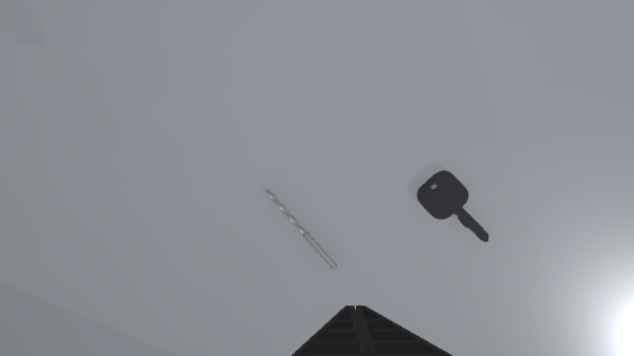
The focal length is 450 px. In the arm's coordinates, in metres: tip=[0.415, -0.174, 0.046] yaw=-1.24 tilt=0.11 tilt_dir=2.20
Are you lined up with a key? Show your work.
Key: pixel (448, 201)
Where the gripper would land: (353, 237)
Gap right in the image: about 0.053 m
Gap up in the image: about 0.026 m
Image right, in the arm's axes = (cos(yaw), sin(yaw)) = (cos(-1.24), sin(-1.24)) = (0.325, -0.946)
Image up, in the arm's axes = (-sin(yaw), cos(yaw)) = (0.946, 0.325)
Move = gap right * image right + gap up * image up = 0.053 * (0.325, -0.946) + 0.026 * (0.946, 0.325) = (0.042, -0.042) m
New position = tip + move = (0.415, -0.174) + (0.042, -0.042) = (0.457, -0.216) m
Length of the move = sqrt(0.042^2 + (-0.042)^2) = 0.059 m
Lined up (within 0.02 m)? 0.059 >= 0.02, so no
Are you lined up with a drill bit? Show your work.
Drill bit: pixel (303, 232)
Where the gripper would land: (353, 237)
Gap right in the image: about -0.030 m
Gap up in the image: about 0.004 m
Image right, in the arm's axes = (cos(yaw), sin(yaw)) = (cos(-1.24), sin(-1.24)) = (0.325, -0.946)
Image up, in the arm's axes = (-sin(yaw), cos(yaw)) = (0.946, 0.325)
Move = gap right * image right + gap up * image up = -0.030 * (0.325, -0.946) + 0.004 * (0.946, 0.325) = (-0.006, 0.030) m
New position = tip + move = (0.415, -0.174) + (-0.006, 0.030) = (0.409, -0.144) m
Length of the move = sqrt((-0.006)^2 + 0.030^2) = 0.031 m
Lined up (within 0.02 m)? 0.031 >= 0.02, so no
